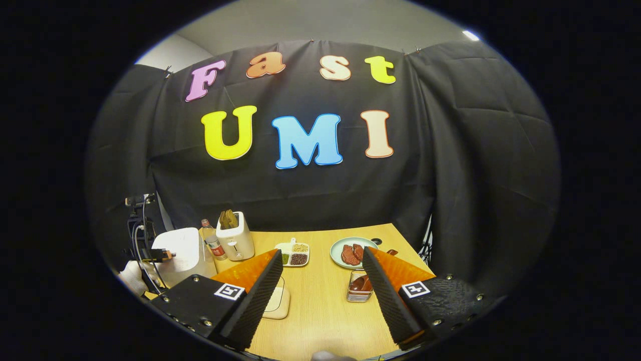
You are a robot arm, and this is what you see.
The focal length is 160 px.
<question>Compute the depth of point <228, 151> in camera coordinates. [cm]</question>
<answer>71.8cm</answer>
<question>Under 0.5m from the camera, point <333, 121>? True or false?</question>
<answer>false</answer>
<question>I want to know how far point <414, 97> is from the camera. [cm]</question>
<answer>76.6cm</answer>
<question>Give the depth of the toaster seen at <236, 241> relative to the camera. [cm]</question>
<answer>50.0cm</answer>
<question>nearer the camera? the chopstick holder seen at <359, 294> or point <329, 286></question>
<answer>the chopstick holder seen at <359, 294></answer>
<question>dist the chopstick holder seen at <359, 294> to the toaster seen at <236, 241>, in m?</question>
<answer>0.456m</answer>
